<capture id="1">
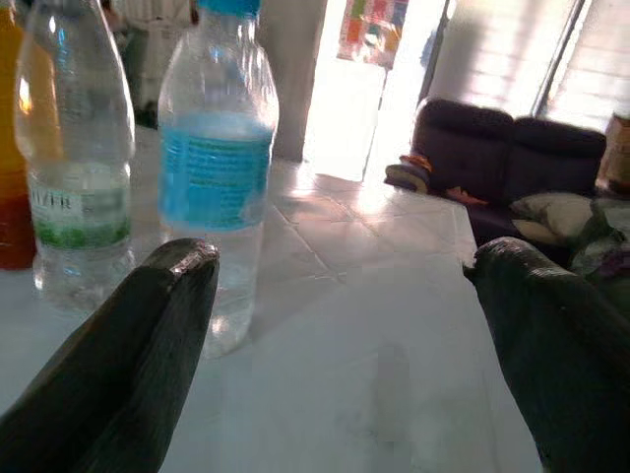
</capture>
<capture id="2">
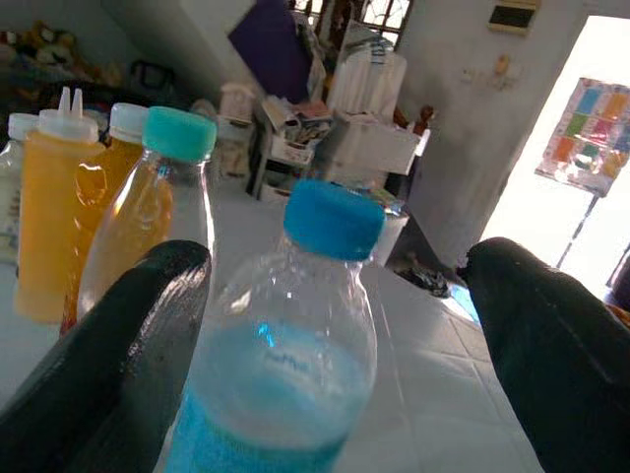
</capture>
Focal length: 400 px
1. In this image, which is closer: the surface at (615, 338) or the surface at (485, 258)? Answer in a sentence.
That's the surface at (615, 338).
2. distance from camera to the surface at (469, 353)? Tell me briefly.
517 millimeters, roughly.
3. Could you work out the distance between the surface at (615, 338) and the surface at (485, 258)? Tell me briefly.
Roughly 34 millimeters.
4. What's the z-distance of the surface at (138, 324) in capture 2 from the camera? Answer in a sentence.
I'd say 64 millimeters.
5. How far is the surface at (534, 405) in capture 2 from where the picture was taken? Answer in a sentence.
It's about 74 millimeters away.
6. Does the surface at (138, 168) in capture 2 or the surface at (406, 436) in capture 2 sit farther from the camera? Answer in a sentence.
The more distant is the surface at (406, 436) in capture 2.
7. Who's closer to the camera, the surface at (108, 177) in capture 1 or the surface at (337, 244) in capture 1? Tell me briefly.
Looks like the surface at (108, 177) in capture 1.
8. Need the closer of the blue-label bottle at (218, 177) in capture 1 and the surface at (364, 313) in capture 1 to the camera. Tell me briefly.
Should be the blue-label bottle at (218, 177) in capture 1.
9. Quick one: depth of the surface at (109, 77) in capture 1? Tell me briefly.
Maybe 220 millimeters.
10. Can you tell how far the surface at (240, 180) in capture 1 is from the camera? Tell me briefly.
Estimated at 195 millimeters.
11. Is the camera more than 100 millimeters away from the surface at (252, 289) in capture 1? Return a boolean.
True
